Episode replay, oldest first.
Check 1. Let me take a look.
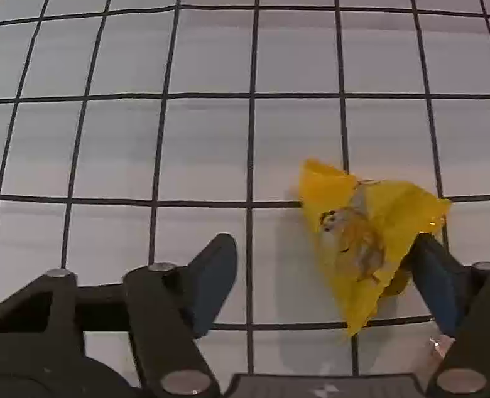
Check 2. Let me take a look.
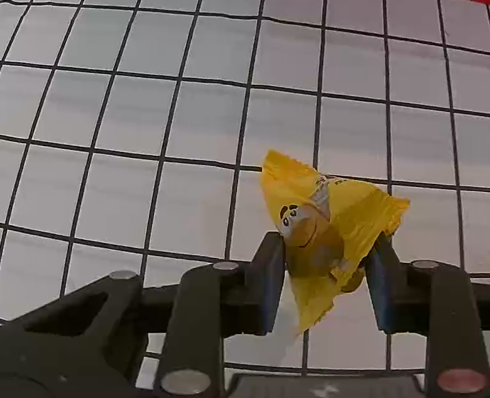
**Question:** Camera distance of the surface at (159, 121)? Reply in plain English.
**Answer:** I'd estimate 238mm.

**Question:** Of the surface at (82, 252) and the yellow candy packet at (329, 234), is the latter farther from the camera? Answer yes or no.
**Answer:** no

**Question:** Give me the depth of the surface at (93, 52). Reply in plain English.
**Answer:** About 251mm from the camera.

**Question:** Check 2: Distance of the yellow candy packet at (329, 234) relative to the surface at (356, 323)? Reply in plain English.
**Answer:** roughly 82mm

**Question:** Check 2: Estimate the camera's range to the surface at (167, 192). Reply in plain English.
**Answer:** I'd say 225mm.

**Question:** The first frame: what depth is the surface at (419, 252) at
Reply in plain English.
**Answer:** Around 123mm.

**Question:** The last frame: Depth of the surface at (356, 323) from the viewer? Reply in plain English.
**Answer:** 206mm.

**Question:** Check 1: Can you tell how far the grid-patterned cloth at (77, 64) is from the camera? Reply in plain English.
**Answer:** The grid-patterned cloth at (77, 64) sits about 205mm away.

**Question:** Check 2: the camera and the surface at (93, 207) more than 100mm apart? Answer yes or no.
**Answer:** yes

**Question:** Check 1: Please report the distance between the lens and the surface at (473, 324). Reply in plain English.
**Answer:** Around 73mm.

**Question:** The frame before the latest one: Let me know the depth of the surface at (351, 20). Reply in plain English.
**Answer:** Looks like 201mm.

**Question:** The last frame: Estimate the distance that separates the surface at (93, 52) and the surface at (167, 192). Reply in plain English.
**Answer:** Around 97mm, point to point.

